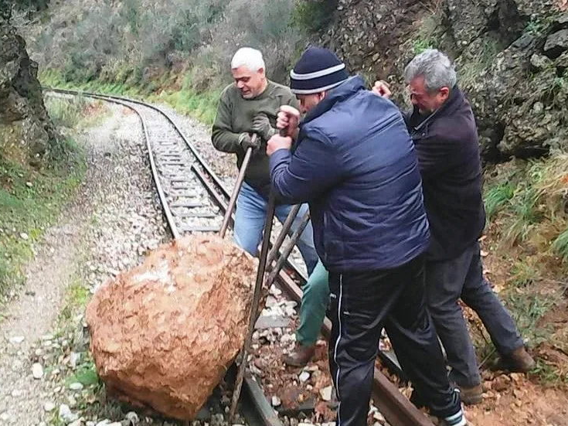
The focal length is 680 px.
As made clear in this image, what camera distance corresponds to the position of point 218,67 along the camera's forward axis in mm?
24594

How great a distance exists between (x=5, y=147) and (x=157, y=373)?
28.3ft

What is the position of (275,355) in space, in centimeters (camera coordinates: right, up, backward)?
(-7, -110, -523)

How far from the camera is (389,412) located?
427 centimetres

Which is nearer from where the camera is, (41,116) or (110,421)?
(110,421)

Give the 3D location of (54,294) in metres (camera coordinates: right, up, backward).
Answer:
(-2.21, -0.78, -6.57)

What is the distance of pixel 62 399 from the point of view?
4.57 metres

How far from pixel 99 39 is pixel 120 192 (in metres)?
32.2

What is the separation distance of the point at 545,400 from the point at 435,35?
7.83 m

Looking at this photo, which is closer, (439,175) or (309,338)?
(439,175)

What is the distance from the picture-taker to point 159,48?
34.3 m

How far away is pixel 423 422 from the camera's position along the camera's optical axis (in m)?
3.96

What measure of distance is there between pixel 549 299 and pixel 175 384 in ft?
10.0

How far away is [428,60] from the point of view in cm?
382

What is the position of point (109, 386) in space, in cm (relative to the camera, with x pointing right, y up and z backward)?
(-111, -110, -431)

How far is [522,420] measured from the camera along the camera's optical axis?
166 inches

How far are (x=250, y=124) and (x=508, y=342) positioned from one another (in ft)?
7.70

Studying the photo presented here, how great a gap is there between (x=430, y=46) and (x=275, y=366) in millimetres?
7383

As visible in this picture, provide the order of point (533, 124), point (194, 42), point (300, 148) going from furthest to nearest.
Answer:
point (194, 42) → point (533, 124) → point (300, 148)

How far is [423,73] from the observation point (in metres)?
3.83

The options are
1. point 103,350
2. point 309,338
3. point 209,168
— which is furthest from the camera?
point 209,168

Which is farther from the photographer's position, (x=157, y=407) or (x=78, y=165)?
(x=78, y=165)

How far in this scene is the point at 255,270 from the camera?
456cm
